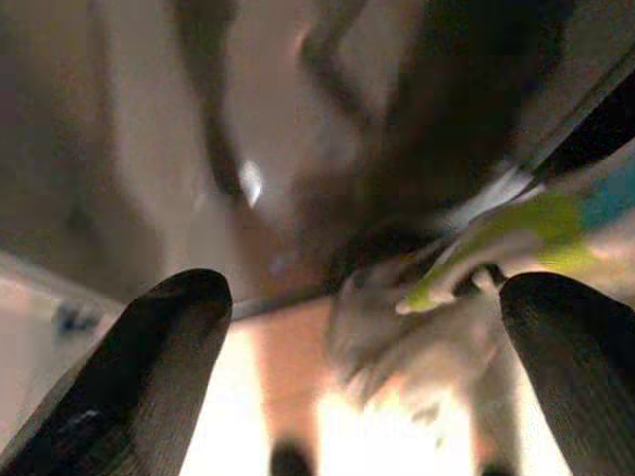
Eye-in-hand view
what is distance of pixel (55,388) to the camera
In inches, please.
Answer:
2.5 in
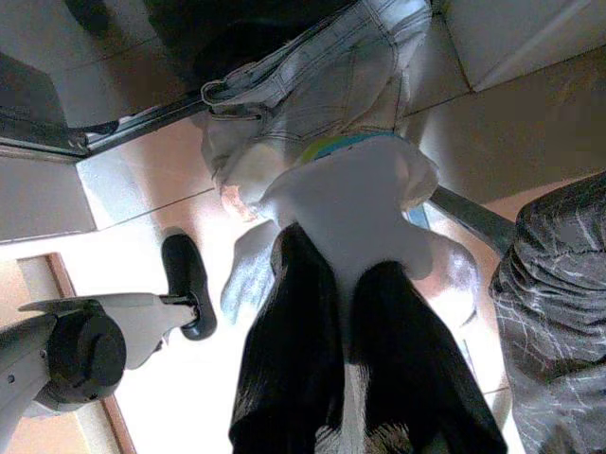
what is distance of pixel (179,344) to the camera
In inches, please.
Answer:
27.2 in
